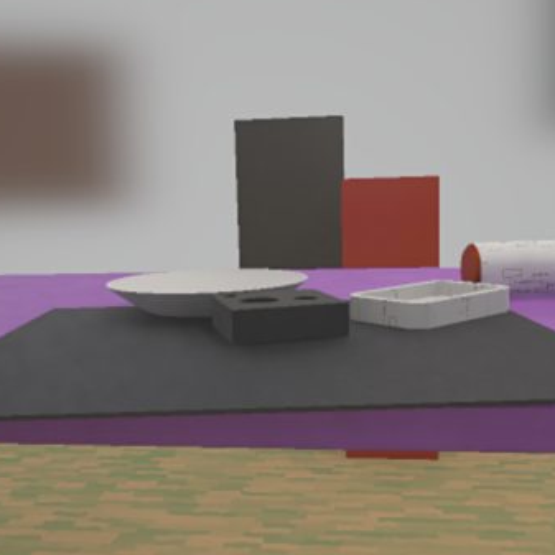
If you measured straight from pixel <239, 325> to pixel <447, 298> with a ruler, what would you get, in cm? 17.4 cm
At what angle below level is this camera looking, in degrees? 6°
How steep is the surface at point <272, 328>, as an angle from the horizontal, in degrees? 90°
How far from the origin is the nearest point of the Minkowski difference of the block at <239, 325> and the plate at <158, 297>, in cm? 0.5 cm
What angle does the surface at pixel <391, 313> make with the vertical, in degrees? 0°
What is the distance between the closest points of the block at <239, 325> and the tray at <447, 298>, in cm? 2.7 cm
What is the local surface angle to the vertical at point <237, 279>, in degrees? 52°
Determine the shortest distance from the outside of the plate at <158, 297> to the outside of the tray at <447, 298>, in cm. 5.8 cm
